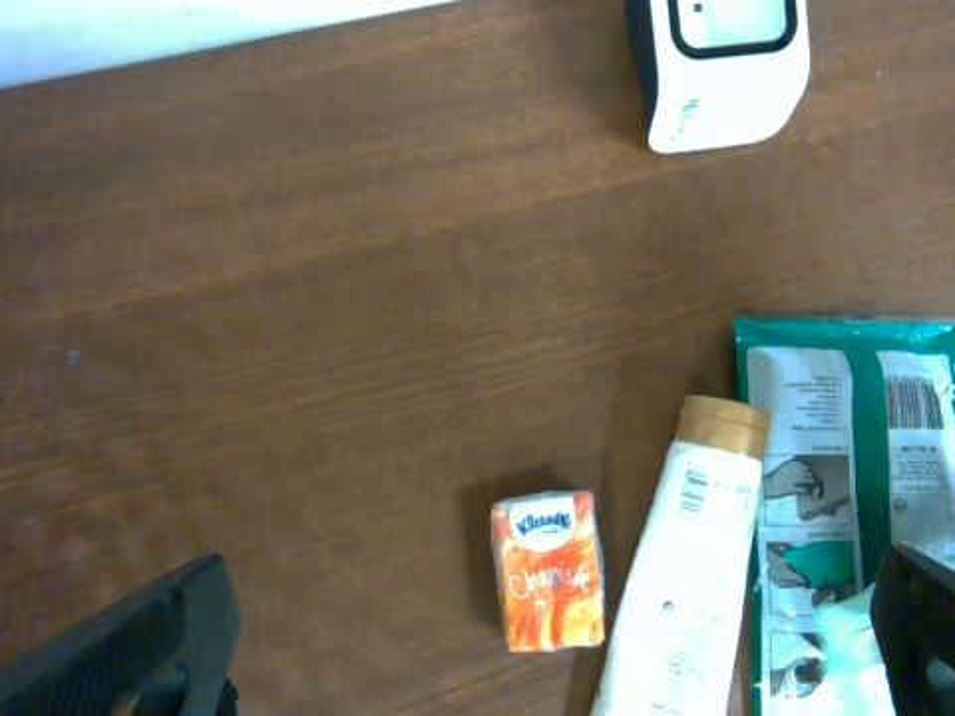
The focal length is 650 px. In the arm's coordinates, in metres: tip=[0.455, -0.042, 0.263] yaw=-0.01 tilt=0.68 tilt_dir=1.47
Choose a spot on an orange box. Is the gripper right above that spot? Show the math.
Orange box: pixel (546, 543)
Where the gripper would land: (520, 526)
Gap right in the picture ≈ 0.014 m
Gap up in the picture ≈ -0.009 m
Picture right, in the arm's axes = (cos(yaw), sin(yaw)) = (cos(-0.01), sin(-0.01)) = (1.000, -0.010)
Picture up, in the arm's axes = (-sin(yaw), cos(yaw)) = (0.010, 1.000)
Move = gap right × picture right + gap up × picture up = 0.014 × (1.000, -0.010) + (-0.009) × (0.010, 1.000) = (0.014, -0.009) m
Goal = tip + move = (0.455, -0.042) + (0.014, -0.009) = (0.469, -0.051) m
Length of the move = √(0.014² + (-0.009)²) = 0.017 m
Lined up (within 0.02 m)? 0.017 < 0.02, so yes
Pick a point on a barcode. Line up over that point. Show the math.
Barcode: pixel (912, 400)
Where the gripper would land: (520, 526)
Gap right in the picture ≈ 0.227 m
Gap up in the picture ≈ 0.072 m
Picture right, in the arm's axes = (cos(yaw), sin(yaw)) = (cos(-0.01), sin(-0.01)) = (1.000, -0.010)
Picture up, in the arm's axes = (-sin(yaw), cos(yaw)) = (0.010, 1.000)
Move = gap right × picture right + gap up × picture up = 0.227 × (1.000, -0.010) + 0.072 × (0.010, 1.000) = (0.228, 0.070) m
Goal = tip + move = (0.455, -0.042) + (0.228, 0.070) = (0.683, 0.028) m
Length of the move = √(0.228² + 0.070²) = 0.239 m
Lined up before the move (within 0.02 m)? 0.239 ≥ 0.02, so no
